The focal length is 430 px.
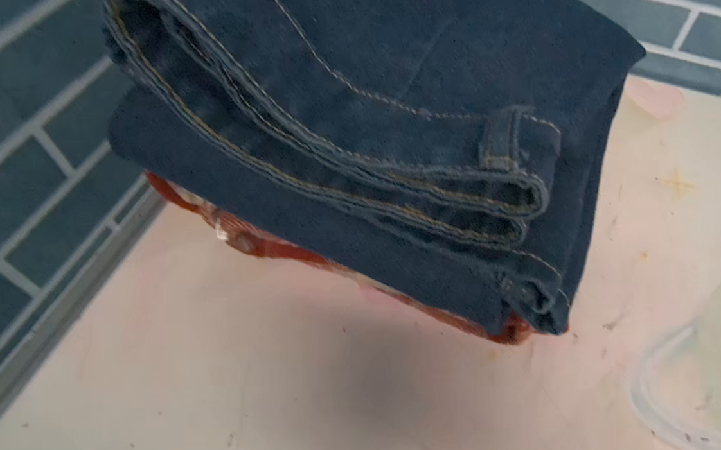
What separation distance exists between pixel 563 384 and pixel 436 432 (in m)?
0.075

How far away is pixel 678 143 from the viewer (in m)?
0.309

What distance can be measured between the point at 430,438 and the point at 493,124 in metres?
0.147

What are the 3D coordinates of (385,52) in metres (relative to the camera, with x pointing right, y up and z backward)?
(0.013, 0.071, -0.196)

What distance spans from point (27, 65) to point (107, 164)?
74 mm

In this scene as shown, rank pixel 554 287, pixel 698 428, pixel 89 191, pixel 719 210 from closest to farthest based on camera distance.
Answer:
1. pixel 554 287
2. pixel 698 428
3. pixel 719 210
4. pixel 89 191

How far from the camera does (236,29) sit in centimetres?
16.3

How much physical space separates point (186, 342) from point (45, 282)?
0.431 feet

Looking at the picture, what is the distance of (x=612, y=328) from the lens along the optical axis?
9.12 inches

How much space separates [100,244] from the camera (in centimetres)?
35.3

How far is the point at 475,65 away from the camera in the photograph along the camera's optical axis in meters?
0.207

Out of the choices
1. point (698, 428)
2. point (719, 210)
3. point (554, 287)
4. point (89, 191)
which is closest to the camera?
point (554, 287)

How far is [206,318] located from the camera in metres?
0.259

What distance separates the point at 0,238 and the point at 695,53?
0.534 meters

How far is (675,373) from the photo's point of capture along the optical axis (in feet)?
0.702

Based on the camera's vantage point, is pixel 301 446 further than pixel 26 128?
No

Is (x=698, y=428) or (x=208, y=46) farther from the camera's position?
(x=698, y=428)

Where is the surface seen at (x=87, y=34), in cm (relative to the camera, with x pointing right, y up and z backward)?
(-16.5, 11.1, -31.4)

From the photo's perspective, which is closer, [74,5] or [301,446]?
[301,446]

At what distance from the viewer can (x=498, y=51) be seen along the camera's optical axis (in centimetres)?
21.6

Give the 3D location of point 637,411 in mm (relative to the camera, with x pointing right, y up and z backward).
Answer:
(150, -95, -205)

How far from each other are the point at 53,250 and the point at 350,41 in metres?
0.248

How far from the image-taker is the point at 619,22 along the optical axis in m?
0.363
